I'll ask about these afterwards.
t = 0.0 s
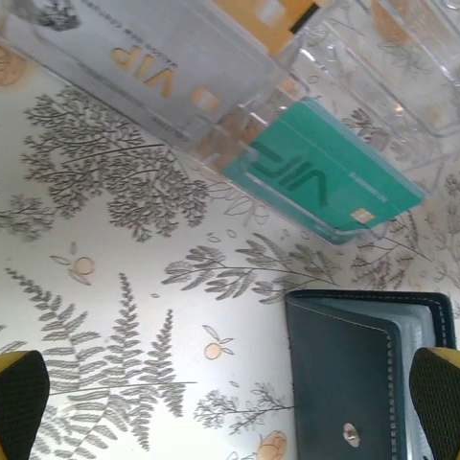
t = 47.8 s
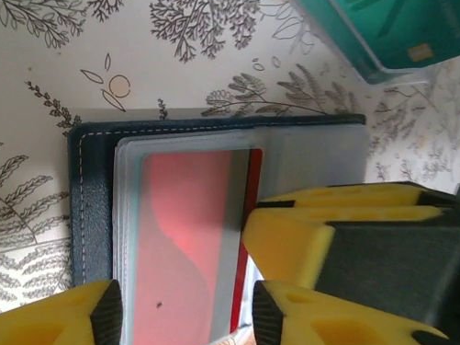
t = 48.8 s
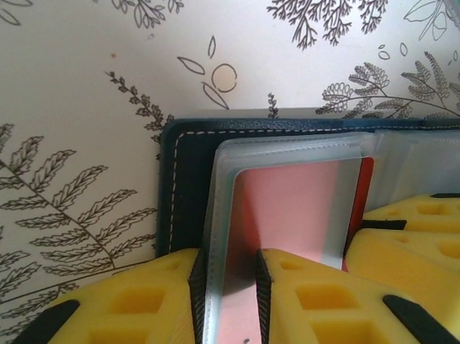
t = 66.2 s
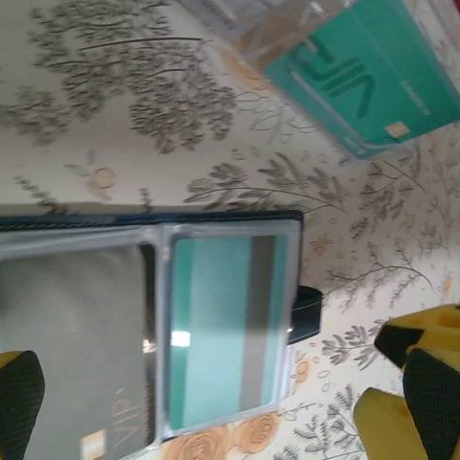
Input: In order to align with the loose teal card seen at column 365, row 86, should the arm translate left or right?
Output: right
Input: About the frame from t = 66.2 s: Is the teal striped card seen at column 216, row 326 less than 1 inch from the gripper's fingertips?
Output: Nope.
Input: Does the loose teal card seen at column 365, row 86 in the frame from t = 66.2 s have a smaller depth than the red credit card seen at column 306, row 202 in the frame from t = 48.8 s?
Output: Nope.
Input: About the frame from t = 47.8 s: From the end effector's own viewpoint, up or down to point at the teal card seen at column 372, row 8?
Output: up
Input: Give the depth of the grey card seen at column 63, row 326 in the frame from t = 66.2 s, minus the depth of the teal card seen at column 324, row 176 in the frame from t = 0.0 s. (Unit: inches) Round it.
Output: -2
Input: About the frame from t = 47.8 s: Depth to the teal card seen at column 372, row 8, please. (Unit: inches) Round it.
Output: 6
